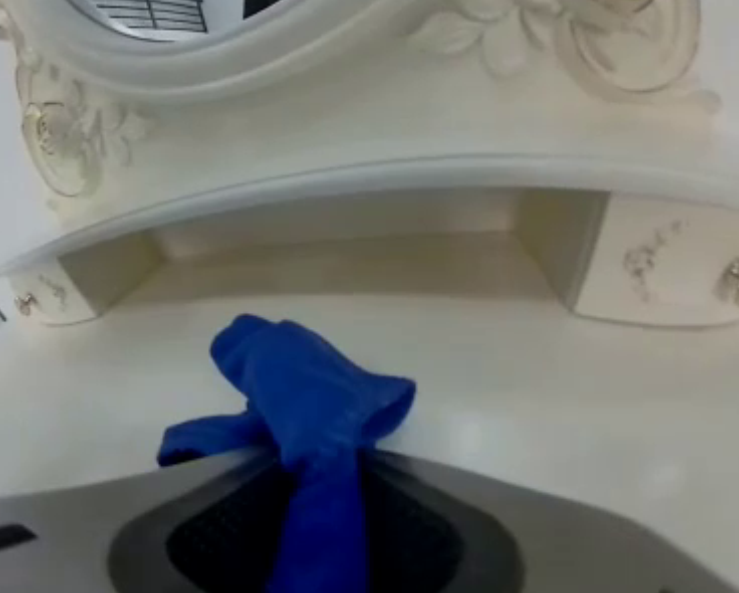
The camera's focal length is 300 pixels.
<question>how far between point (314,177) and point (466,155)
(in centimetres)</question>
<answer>6.2 cm.</answer>
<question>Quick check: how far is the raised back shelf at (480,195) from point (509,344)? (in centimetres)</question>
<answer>12.3 cm.</answer>
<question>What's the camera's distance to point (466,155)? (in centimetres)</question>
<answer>10.8 cm.</answer>
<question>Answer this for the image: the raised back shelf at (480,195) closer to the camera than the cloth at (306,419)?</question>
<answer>No.</answer>
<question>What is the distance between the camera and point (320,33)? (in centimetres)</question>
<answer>15.7 cm.</answer>
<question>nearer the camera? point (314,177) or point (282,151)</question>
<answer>Point (314,177).</answer>
